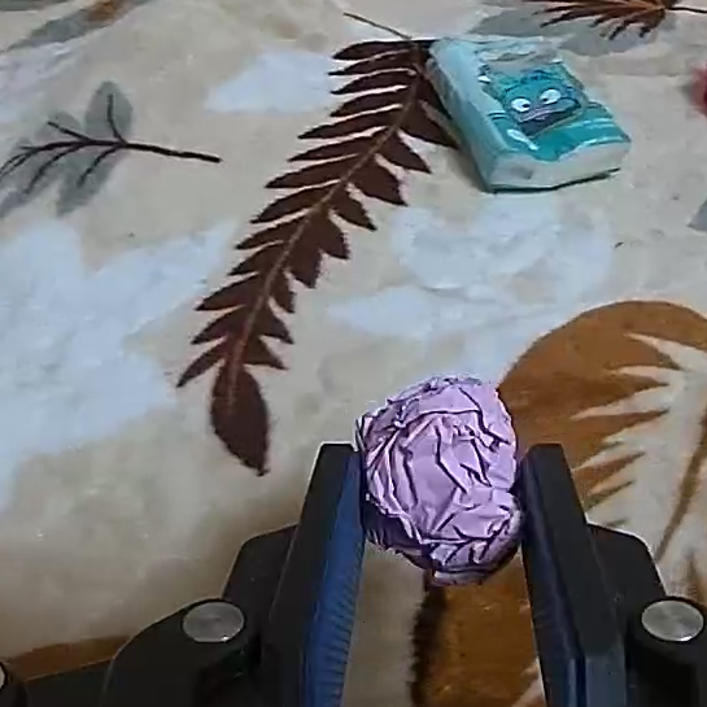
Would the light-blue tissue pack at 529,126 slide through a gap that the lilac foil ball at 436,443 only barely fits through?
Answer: No.
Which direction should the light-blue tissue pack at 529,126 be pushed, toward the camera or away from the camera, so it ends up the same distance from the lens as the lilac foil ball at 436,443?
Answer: Toward the camera.
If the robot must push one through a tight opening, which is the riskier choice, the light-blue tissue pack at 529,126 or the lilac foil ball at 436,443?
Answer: The light-blue tissue pack.
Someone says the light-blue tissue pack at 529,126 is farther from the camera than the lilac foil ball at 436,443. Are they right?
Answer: Yes.
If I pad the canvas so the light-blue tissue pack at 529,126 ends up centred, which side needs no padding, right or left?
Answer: Left.
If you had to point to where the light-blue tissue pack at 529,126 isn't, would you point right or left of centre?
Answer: Left.
